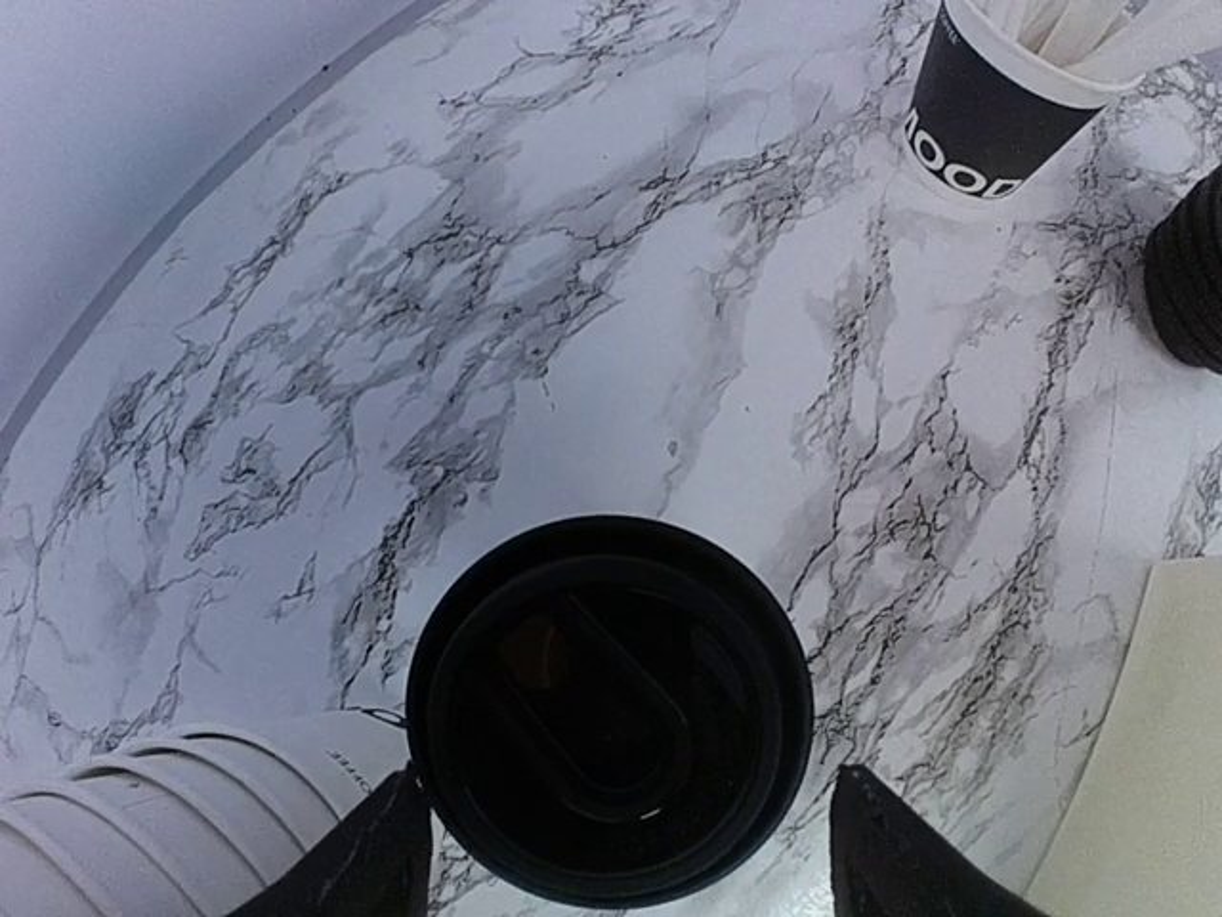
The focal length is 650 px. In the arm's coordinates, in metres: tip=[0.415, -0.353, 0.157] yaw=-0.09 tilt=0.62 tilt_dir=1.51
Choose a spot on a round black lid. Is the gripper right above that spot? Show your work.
Round black lid: at (613, 707)
Where the gripper would land: (633, 766)
Error right in the image ≈ -0.004 m
Error up in the image ≈ 0.012 m
Image right, in the arm's axes = (cos(yaw), sin(yaw)) = (cos(-0.09), sin(-0.09)) = (0.996, -0.090)
Image up, in the arm's axes = (-sin(yaw), cos(yaw)) = (0.090, 0.996)
Move = error right * image right + error up * image up = -0.004 * (0.996, -0.090) + 0.012 * (0.090, 0.996) = (-0.003, 0.012) m
Goal = tip + move = (0.415, -0.353) + (-0.003, 0.012) = (0.412, -0.341) m
Length of the move = sqrt((-0.003)^2 + 0.012^2) = 0.012 m
Lined up (within 0.02 m)? 0.012 < 0.02, so yes
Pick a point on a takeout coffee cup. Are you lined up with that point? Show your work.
Takeout coffee cup: at (995, 109)
Where the gripper would land: (633, 766)
Error right in the image ≈ 0.144 m
Error up in the image ≈ 0.205 m
Image right, in the arm's axes = (cos(yaw), sin(yaw)) = (cos(-0.09), sin(-0.09)) = (0.996, -0.090)
Image up, in the arm's axes = (-sin(yaw), cos(yaw)) = (0.090, 0.996)
Move = error right * image right + error up * image up = 0.144 * (0.996, -0.090) + 0.205 * (0.090, 0.996) = (0.162, 0.191) m
Goal = tip + move = (0.415, -0.353) + (0.162, 0.191) = (0.577, -0.162) m
Length of the move = sqrt(0.162^2 + 0.191^2) = 0.250 m
Lined up (within 0.02 m)? 0.250 >= 0.02, so no
